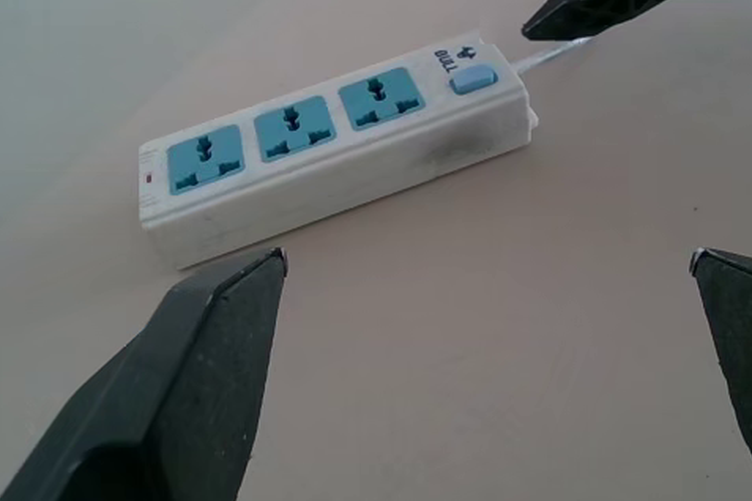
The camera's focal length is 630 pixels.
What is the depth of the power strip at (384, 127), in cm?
27.0
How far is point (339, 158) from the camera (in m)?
0.269
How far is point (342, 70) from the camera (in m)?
0.350
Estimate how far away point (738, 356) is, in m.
0.090
